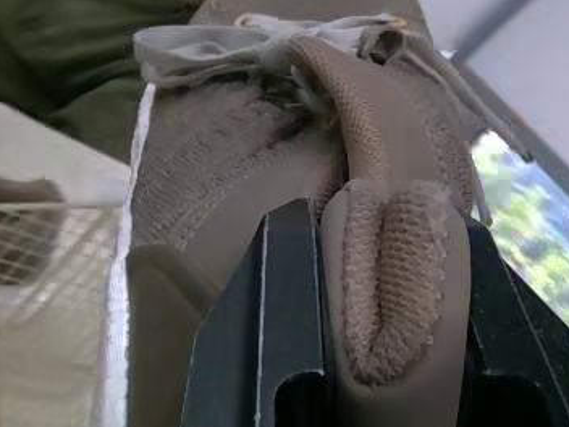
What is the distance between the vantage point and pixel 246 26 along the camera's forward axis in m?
0.152

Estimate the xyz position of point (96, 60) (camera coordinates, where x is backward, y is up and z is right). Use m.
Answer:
(-0.905, 0.217, -0.267)

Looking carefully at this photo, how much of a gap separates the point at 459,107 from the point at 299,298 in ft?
0.304

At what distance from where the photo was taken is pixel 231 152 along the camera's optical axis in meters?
0.129

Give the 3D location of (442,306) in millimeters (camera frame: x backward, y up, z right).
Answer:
(-65, -10, 16)

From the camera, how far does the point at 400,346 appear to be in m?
0.062

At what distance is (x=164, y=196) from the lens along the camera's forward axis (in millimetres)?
129

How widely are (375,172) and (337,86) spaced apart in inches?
1.07

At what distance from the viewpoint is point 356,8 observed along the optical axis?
16.2 cm

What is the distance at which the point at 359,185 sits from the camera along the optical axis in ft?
0.267

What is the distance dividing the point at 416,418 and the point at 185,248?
6.0 cm

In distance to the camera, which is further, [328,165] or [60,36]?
[60,36]

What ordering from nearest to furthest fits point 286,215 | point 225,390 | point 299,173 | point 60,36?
point 225,390 < point 286,215 < point 299,173 < point 60,36

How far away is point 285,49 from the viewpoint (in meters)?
0.129

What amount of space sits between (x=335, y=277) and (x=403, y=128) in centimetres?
4.6

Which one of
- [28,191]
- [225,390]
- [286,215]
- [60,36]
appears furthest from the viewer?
[60,36]

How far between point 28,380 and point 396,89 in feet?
1.376

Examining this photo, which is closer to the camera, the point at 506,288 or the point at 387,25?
the point at 506,288

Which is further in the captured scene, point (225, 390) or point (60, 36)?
point (60, 36)

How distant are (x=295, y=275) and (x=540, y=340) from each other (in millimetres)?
27

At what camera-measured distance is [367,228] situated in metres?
0.074

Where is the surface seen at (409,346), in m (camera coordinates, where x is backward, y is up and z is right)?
(-0.062, -0.013, 0.012)

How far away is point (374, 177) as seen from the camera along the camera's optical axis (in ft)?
0.291
